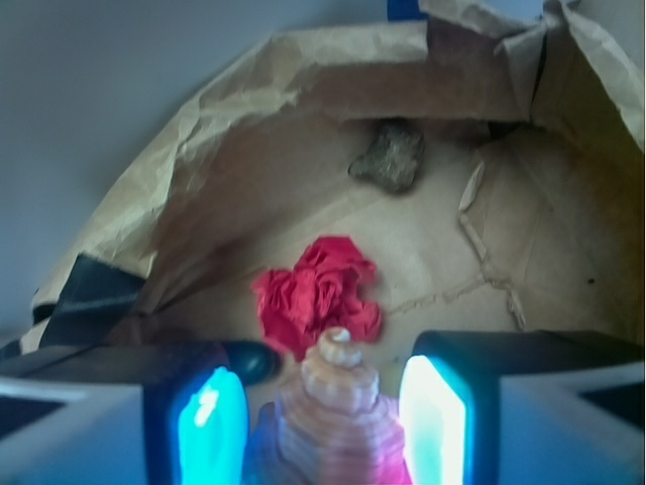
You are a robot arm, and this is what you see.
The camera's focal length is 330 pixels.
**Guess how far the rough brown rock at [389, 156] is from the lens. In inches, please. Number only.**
6.8

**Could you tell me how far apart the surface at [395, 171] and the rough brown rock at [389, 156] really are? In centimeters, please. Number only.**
0.8

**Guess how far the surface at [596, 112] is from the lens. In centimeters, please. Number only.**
11.2

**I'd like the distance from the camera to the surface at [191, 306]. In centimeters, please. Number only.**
20.9

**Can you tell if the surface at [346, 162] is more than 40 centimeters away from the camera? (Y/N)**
N

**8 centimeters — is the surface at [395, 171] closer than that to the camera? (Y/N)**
N

